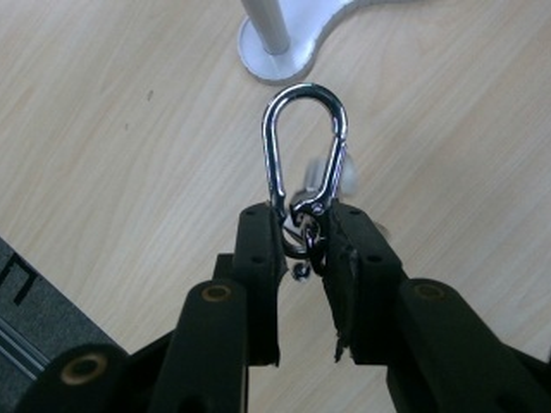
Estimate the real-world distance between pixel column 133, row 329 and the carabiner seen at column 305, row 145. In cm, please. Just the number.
21.7
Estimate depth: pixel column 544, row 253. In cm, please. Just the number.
27.4
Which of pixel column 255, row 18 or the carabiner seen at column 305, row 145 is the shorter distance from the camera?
pixel column 255, row 18
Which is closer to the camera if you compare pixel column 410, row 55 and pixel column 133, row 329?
pixel column 410, row 55
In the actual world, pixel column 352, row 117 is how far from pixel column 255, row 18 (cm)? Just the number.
10.5
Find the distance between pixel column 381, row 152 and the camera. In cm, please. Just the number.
28.5
